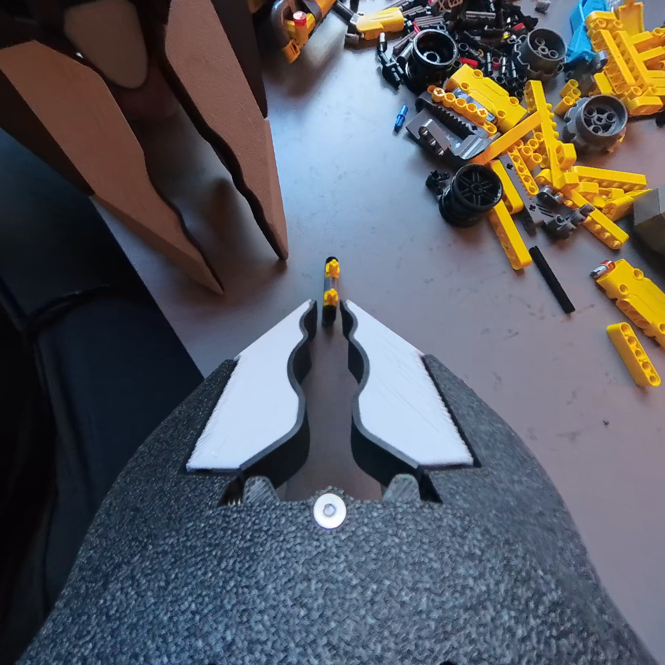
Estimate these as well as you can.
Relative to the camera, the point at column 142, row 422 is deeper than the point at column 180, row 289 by 6.0 centimetres.
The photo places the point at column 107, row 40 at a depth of 10.4 centimetres.
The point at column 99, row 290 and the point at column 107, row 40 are 19.8 centimetres apart.
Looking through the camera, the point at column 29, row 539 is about 18.7 centimetres away.
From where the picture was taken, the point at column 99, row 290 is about 24.4 centimetres away.
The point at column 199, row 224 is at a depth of 16.4 centimetres.
